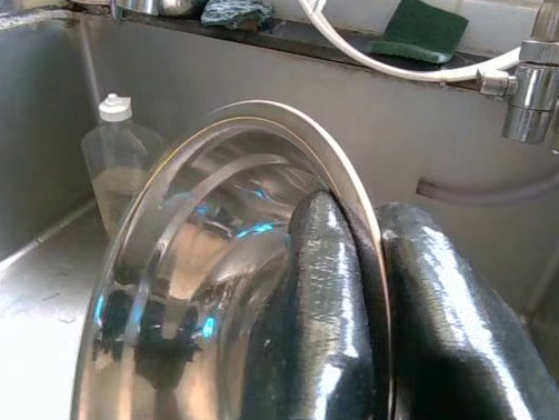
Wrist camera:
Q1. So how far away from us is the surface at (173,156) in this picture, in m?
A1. 0.166

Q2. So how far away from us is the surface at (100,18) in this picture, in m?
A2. 0.473

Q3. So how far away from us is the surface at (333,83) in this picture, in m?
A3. 0.399

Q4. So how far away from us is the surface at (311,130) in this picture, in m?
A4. 0.107

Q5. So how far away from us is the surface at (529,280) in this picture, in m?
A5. 0.408

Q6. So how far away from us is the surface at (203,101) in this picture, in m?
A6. 0.477

